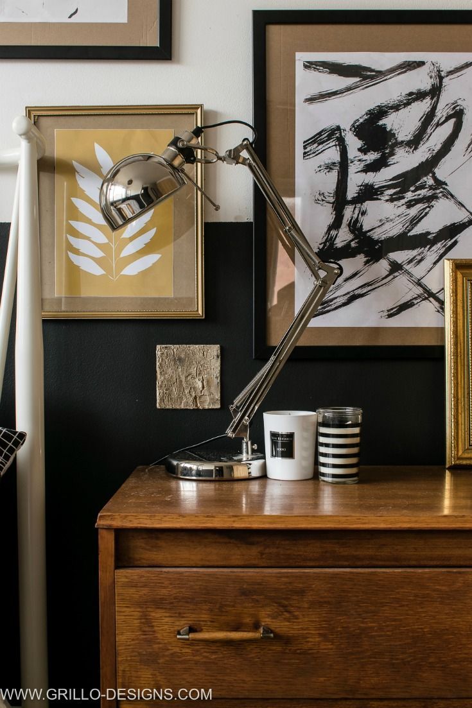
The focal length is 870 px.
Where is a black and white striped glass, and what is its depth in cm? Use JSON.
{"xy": [339, 444], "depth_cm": 132.1}
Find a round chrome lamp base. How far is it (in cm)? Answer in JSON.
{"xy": [216, 466], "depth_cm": 134.7}
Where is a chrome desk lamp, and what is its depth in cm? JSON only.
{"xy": [159, 185], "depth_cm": 130.8}
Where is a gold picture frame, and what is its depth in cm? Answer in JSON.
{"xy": [81, 228], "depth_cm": 148.9}
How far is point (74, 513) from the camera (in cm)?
150.1
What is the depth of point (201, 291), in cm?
148.6
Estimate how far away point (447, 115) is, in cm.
148.2
